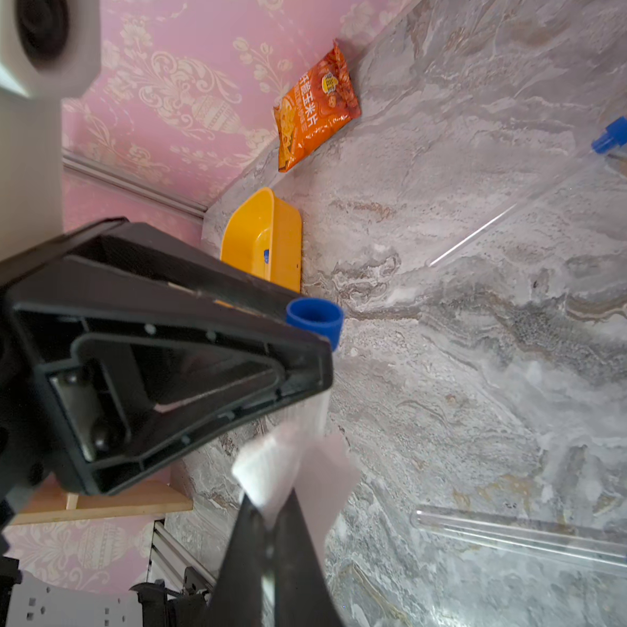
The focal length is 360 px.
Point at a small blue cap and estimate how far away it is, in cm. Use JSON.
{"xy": [311, 314], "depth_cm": 10.4}
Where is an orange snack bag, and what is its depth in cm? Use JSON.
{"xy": [318, 107], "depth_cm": 51.2}
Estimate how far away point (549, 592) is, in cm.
23.0
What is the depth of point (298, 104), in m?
0.539
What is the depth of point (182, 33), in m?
0.536
